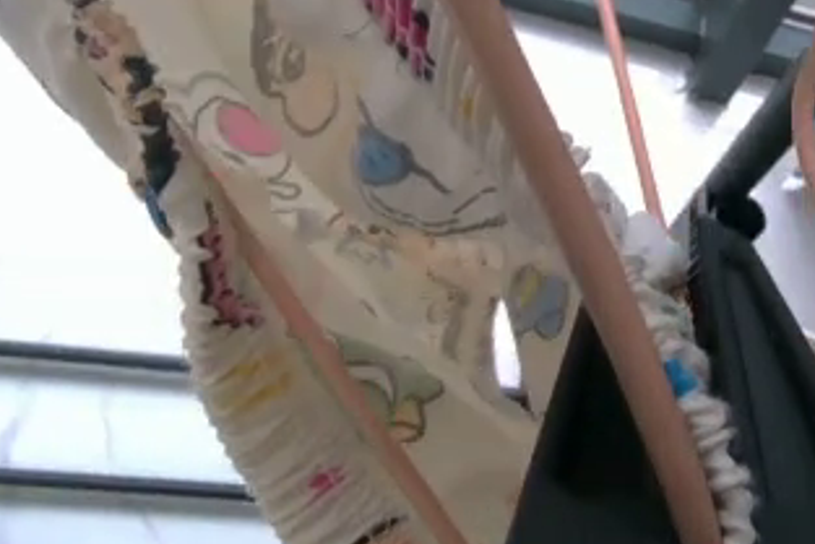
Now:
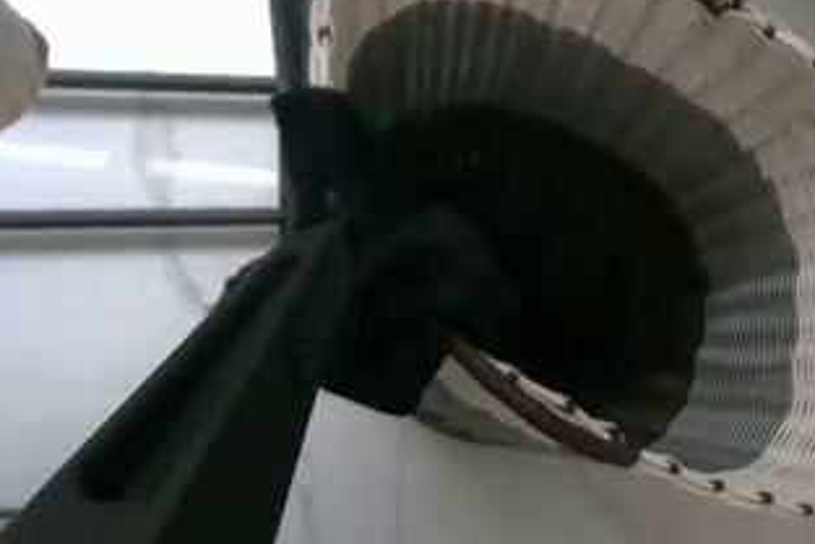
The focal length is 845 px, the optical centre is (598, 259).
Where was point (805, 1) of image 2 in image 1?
out of view
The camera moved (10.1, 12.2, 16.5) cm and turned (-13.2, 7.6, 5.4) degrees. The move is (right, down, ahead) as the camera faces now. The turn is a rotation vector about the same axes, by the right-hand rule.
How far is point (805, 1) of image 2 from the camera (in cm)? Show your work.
Match in image 1: out of view, so can't triangulate
Depth ≈ 111.4 cm
